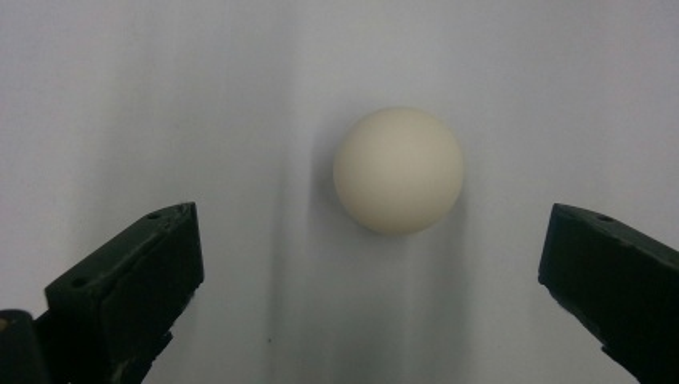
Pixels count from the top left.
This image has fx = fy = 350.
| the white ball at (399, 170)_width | 4 cm |
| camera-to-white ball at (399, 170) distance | 10 cm |
